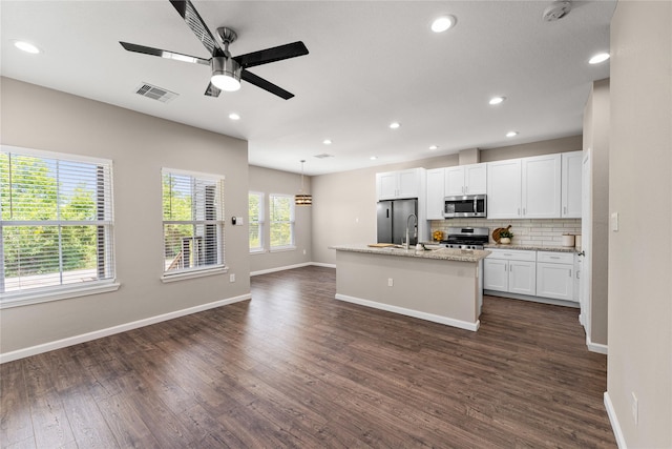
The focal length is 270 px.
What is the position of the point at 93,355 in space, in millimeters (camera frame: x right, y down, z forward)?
(-2514, 1363, 2789)

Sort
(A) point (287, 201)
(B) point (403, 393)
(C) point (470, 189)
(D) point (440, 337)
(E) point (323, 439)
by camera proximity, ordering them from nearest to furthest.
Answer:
(E) point (323, 439), (B) point (403, 393), (D) point (440, 337), (C) point (470, 189), (A) point (287, 201)

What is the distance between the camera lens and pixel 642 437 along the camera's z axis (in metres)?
1.28

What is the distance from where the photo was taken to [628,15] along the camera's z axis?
1553mm

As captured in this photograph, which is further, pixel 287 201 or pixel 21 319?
pixel 287 201

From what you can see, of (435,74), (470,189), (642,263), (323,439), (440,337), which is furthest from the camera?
(470,189)

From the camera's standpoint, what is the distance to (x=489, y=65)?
2500mm

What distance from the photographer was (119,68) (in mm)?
2549

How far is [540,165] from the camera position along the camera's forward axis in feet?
15.1

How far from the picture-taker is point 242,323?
3.65m

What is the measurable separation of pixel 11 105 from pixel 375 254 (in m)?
4.54

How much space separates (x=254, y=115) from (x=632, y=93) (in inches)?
140

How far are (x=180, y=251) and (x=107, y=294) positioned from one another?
38.4 inches

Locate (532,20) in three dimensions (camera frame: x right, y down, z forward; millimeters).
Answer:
(1418, -1467, 1934)

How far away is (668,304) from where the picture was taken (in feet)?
3.43

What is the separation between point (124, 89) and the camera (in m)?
2.95

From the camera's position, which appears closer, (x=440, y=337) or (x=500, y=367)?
(x=500, y=367)

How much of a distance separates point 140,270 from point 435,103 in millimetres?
4378

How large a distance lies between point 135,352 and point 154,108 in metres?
2.91

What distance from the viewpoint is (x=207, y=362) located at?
2.65 meters

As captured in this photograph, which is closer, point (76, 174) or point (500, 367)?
point (500, 367)

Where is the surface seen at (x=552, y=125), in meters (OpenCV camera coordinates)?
(3.32, -1.51, 4.11)

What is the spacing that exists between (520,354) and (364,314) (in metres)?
1.89
